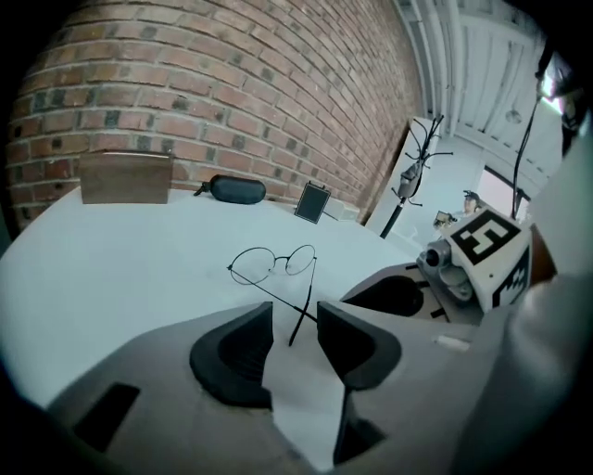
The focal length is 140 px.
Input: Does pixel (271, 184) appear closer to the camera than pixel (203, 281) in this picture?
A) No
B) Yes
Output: A
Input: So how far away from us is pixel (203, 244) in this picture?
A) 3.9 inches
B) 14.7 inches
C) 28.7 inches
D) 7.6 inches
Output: D
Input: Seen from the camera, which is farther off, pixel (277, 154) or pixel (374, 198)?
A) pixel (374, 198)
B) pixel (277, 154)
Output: A
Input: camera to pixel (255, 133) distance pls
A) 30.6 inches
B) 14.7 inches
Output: B
